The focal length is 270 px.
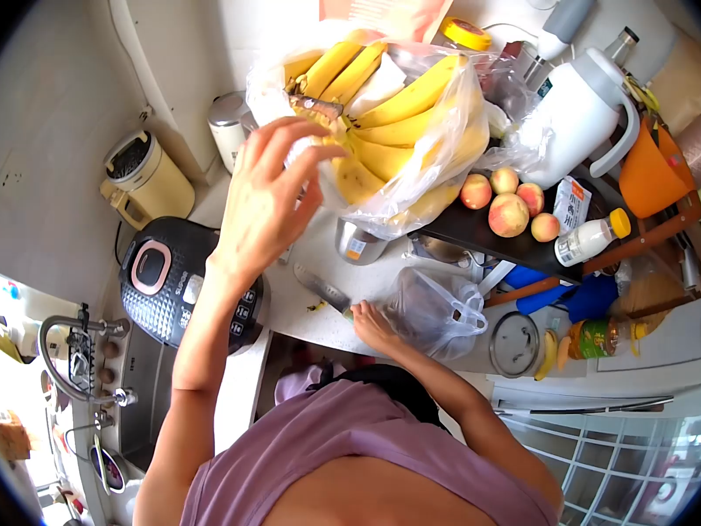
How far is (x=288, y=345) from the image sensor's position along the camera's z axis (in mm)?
1247

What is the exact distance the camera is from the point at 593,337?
0.58 meters

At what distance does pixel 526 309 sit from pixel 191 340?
0.84 metres

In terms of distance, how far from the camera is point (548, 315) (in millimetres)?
740

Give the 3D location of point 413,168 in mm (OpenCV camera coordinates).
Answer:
(63, -94, 252)

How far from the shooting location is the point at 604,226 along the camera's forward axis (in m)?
0.26

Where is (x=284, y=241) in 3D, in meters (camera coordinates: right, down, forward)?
(-0.056, -0.018, 0.225)

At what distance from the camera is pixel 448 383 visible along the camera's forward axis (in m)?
0.41

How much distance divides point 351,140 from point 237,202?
5.55 inches

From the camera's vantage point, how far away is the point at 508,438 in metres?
0.24

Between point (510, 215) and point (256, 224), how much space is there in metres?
0.31

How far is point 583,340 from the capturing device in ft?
2.06

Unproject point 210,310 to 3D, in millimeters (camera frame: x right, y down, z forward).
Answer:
(-138, 47, 238)

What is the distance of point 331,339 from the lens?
0.67 metres

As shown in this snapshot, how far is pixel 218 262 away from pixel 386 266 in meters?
0.56

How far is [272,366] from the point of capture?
4.066ft
